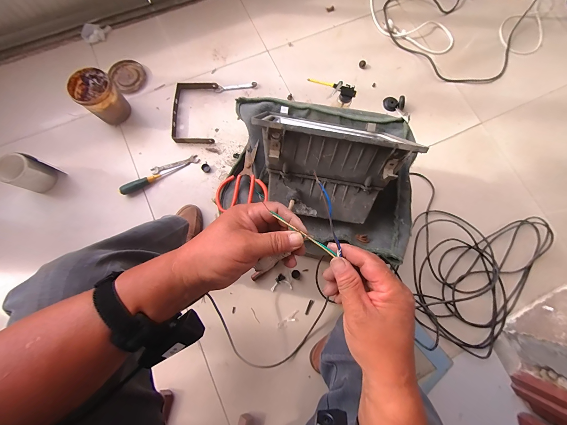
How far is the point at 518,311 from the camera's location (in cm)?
80.2

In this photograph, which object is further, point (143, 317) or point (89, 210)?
point (89, 210)

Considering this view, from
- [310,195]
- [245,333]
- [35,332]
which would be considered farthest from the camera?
[245,333]

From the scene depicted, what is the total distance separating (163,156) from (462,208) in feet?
3.40

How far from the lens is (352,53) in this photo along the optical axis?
36.35 inches

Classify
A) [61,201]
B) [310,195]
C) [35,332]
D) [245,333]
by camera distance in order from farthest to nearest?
[61,201] > [245,333] > [310,195] > [35,332]

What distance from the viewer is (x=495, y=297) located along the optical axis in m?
0.75

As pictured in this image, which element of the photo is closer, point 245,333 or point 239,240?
point 239,240

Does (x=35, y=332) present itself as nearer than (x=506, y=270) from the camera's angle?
Yes

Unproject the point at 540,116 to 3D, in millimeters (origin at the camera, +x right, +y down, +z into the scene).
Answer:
(954, -357, 910)

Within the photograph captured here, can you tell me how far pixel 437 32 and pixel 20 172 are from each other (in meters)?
1.50

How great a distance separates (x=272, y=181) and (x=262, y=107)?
18.3 cm

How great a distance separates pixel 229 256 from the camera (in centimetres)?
23.6

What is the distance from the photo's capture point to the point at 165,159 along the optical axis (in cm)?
82.0

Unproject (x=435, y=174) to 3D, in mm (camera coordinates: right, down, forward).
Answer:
(535, -132, 866)

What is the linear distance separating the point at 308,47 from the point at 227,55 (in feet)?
0.99

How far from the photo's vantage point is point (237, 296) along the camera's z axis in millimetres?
754

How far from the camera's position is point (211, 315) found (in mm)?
751

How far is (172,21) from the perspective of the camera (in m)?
0.92

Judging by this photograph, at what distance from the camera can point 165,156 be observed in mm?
821

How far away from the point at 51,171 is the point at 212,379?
827mm

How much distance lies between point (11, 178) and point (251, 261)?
0.90 metres

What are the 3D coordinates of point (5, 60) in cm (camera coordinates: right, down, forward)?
(-104.1, -56.9, 91.8)
